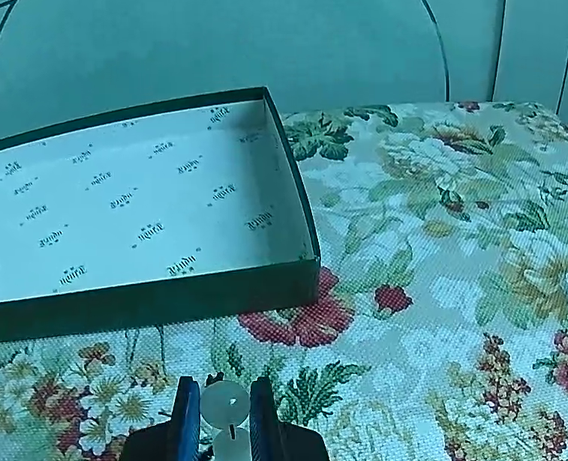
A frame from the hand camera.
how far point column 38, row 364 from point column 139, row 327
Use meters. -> 0.06 m
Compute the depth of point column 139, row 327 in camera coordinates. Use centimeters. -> 24 cm
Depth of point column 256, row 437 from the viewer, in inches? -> 4 in
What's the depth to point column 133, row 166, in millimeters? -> 364 mm
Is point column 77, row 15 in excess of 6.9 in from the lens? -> yes
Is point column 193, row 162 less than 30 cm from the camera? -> no
